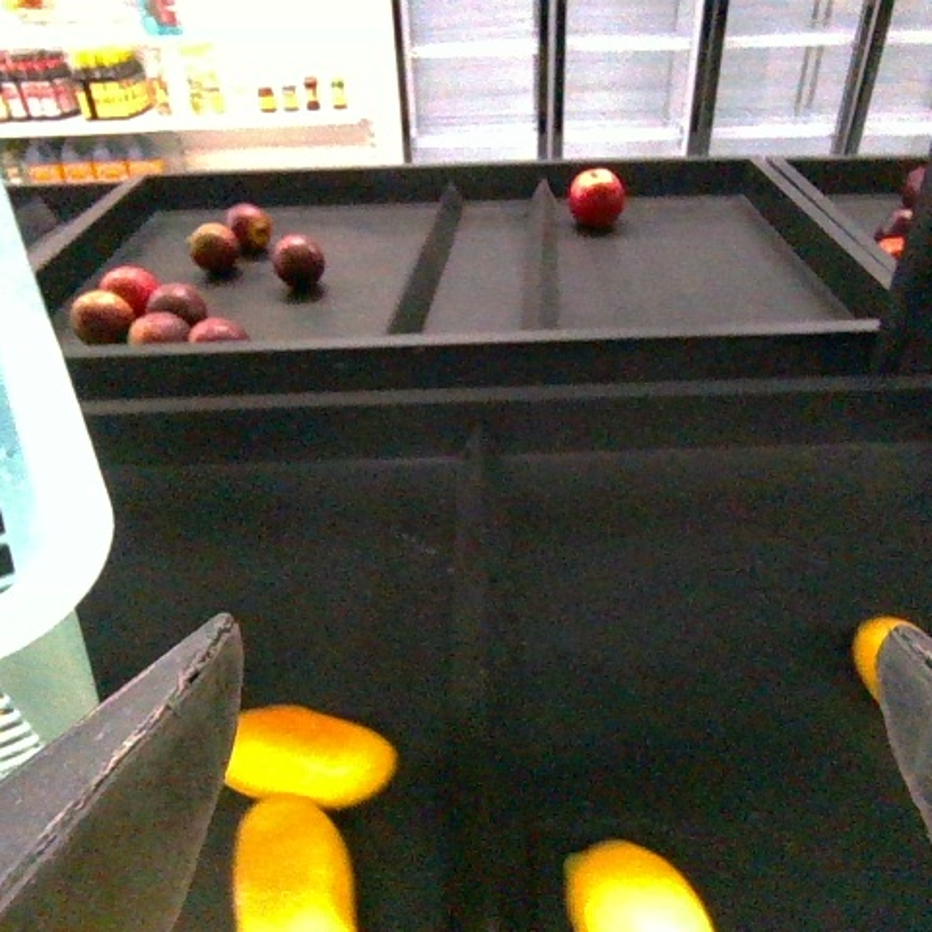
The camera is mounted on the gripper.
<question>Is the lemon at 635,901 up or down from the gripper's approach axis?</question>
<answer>down</answer>
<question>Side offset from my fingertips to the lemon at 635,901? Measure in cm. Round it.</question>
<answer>6 cm right</answer>
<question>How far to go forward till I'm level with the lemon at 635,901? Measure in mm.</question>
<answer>149 mm</answer>
